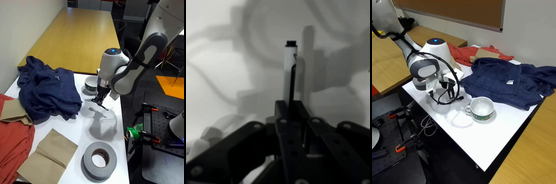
- Say how far the spot at <202, 106> is from the pen near <289, 71>. Tell me briefly.
- About 0.121 meters.
- Say how far the spot at <220, 21> is from the spot at <231, 47>. Tell me briefly.
- About 0.026 meters.
- Say how far the spot at <352, 119> is from the spot at <227, 22>. Tell me briefly.
- About 0.184 meters.
- Say how far the spot at <336, 135> is from the spot at <189, 99>. Tell me briefly.
- About 0.167 meters.
- Depth to the pen near <289, 71>, please. Answer in a sentence.
- Its depth is about 0.151 meters.
